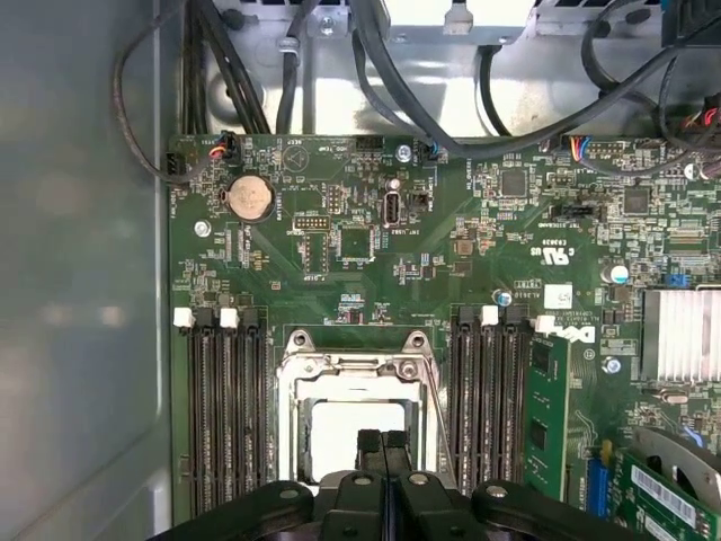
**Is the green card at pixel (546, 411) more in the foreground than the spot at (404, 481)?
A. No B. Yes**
A.

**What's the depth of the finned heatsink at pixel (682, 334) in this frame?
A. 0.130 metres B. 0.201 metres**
B.

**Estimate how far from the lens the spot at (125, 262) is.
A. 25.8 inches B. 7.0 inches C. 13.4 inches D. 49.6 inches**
B.

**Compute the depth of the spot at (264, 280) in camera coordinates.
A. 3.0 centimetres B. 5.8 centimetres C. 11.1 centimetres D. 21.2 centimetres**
D.

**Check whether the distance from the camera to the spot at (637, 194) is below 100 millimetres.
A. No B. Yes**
A.

